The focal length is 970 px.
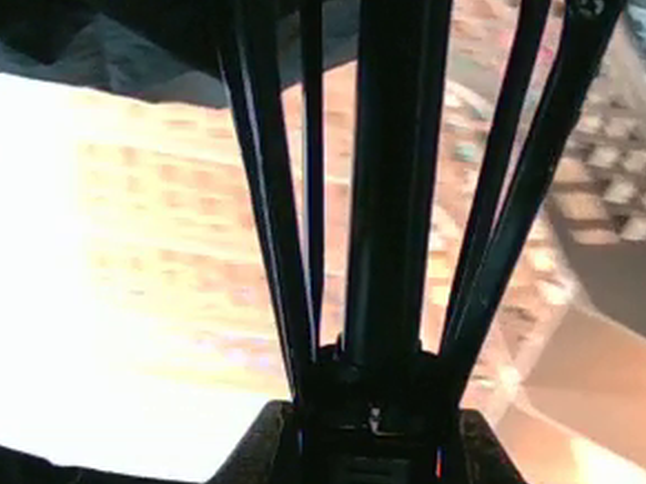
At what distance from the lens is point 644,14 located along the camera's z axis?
18.19 inches

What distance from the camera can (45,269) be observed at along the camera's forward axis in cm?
68.4

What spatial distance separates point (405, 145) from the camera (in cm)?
11.5

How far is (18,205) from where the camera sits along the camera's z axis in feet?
2.236

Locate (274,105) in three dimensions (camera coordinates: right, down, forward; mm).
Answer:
(-5, -16, 117)

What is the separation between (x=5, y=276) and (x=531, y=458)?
0.388 meters

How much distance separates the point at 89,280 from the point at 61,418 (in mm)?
99

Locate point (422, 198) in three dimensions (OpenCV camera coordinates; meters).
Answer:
(0.012, -0.005, 0.118)

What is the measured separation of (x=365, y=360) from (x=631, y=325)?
264 mm

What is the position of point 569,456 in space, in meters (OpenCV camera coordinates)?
(0.128, 0.111, 0.483)

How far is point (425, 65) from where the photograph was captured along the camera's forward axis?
0.111 metres

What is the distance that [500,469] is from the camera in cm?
11.0

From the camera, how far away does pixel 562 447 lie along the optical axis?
48.2 centimetres

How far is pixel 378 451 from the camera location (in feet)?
0.426

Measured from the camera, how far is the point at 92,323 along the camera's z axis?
0.691 m
